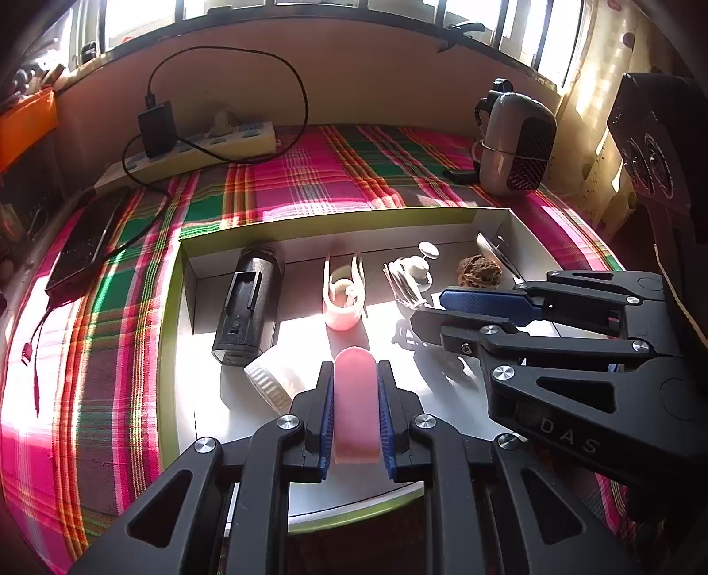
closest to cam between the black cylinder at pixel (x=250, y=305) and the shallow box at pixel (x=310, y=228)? The black cylinder
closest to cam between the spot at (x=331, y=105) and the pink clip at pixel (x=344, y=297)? The pink clip at pixel (x=344, y=297)
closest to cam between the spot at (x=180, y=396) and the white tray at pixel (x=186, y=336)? The spot at (x=180, y=396)
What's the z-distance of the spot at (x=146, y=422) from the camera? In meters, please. Approximately 0.100 meters
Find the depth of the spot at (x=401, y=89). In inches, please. Approximately 14.3 inches
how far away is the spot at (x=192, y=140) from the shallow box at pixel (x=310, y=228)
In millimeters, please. Approximately 275 millimeters
